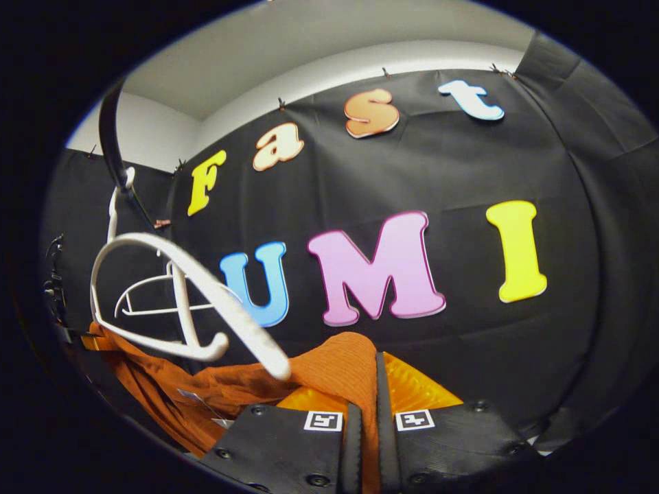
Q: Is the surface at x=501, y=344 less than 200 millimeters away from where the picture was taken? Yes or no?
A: No
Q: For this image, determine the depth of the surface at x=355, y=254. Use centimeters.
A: 55
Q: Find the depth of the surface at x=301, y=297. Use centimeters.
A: 61
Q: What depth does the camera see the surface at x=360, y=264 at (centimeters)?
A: 54
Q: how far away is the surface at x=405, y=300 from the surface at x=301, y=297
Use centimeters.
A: 29
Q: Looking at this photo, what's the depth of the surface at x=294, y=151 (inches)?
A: 27
